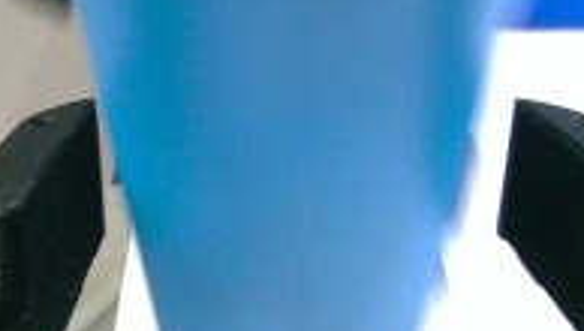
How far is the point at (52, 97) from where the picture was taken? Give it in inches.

approximately 46.9 in

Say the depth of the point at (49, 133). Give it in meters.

approximately 0.089 m

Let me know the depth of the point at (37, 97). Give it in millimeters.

approximately 1192 mm

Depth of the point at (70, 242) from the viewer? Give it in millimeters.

approximately 88 mm

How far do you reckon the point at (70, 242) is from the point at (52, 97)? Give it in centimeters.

approximately 118.8 cm

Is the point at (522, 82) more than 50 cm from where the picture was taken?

no

